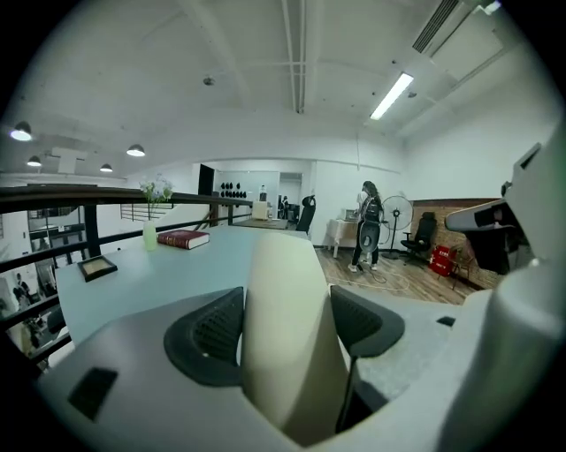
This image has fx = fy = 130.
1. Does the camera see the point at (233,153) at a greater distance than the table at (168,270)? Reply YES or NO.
YES.
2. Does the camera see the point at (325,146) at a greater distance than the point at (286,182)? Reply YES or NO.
NO.
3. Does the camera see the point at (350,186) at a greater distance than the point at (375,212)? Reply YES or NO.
YES.
